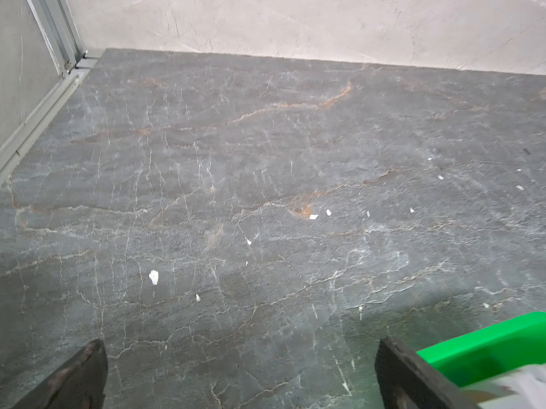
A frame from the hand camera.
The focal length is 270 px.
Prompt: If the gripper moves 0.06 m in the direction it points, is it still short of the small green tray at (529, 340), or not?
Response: No.

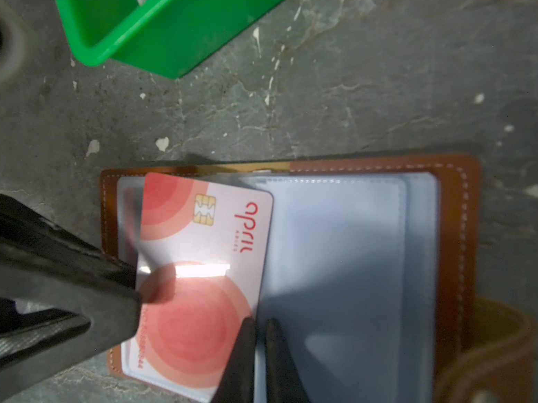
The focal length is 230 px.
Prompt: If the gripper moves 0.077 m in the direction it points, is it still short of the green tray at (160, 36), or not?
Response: No.

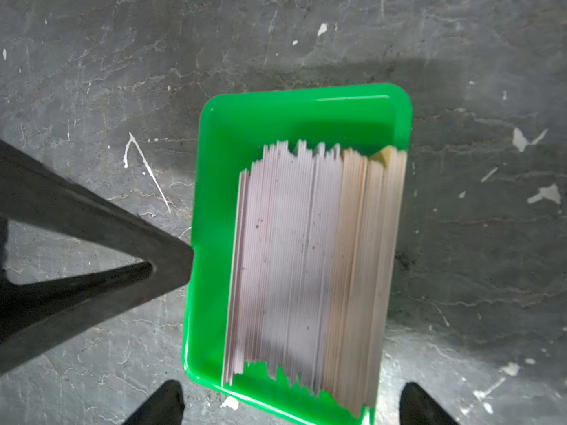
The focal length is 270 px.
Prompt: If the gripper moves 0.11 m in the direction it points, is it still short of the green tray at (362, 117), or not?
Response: No.

